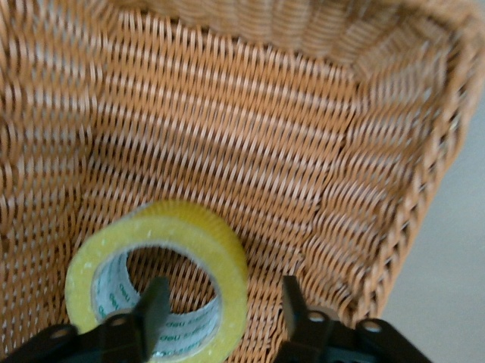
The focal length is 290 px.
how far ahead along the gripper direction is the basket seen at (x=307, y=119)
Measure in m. Around 0.048 m forward.
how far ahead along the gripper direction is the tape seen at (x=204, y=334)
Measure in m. Around 0.022 m forward.
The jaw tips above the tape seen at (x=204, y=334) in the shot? Yes.
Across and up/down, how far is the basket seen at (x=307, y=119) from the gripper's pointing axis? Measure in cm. The gripper should go 5.4 cm right and 9.8 cm up.
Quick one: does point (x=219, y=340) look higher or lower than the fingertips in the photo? In the photo, point (x=219, y=340) appears lower than the fingertips.
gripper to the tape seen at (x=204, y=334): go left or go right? Should be left.
